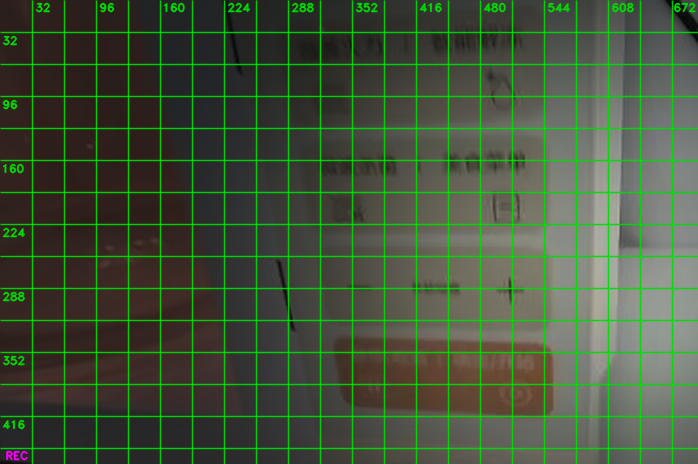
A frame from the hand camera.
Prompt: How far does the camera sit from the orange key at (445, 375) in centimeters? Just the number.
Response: 18.8

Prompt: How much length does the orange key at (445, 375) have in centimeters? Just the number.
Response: 5.9

